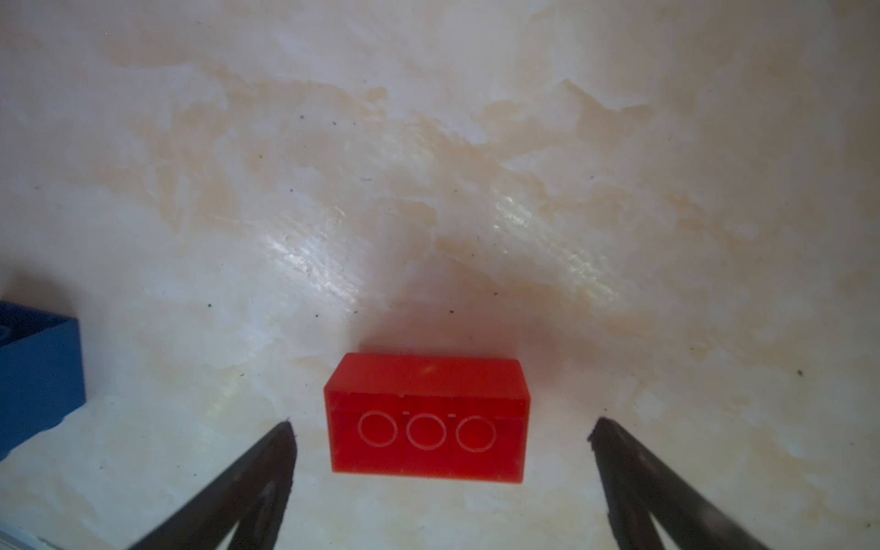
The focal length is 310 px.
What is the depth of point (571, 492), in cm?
13.1
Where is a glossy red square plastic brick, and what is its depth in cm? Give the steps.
Position in the image: (429, 417)
Endpoints: (327, 409), (527, 422)
Size in the image = √((527 − 327)² + (422 − 409)²) = 200 px
Actual size ≈ 6.3 cm
Depth = focal length × actual size ÷ size in the image = 310 × 6.3 ÷ 200 = 9.8 cm
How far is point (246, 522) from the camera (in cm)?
7.9
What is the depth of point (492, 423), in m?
0.10
